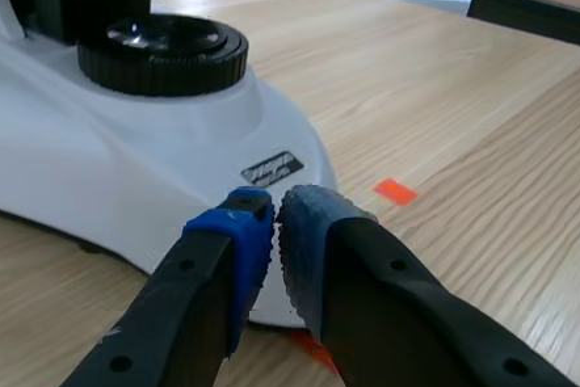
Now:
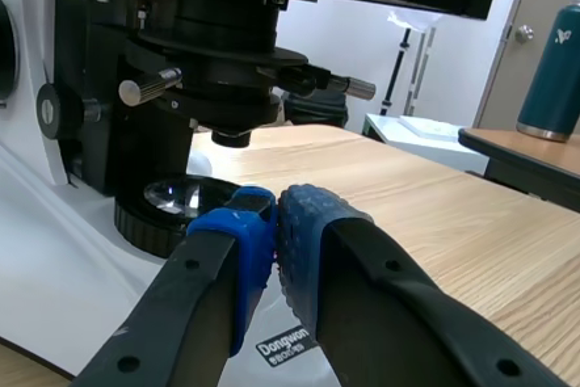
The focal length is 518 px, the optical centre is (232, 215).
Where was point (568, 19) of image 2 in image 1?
out of view
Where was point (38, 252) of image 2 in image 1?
[6, 109]
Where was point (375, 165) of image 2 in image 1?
[354, 12]
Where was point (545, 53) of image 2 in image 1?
out of view
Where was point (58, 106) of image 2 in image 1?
out of view
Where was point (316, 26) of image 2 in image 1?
out of view
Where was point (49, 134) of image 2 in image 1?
out of view
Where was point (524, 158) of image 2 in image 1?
out of view
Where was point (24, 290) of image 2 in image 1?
out of view
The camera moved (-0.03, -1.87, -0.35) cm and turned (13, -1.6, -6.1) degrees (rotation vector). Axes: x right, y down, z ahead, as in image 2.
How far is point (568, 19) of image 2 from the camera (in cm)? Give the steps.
Same point in image 1: out of view, so can't triangulate
Estimated depth ≈ 88.7 cm
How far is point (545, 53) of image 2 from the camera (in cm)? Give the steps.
Same point in image 1: out of view, so can't triangulate
Estimated depth ≈ 93.2 cm
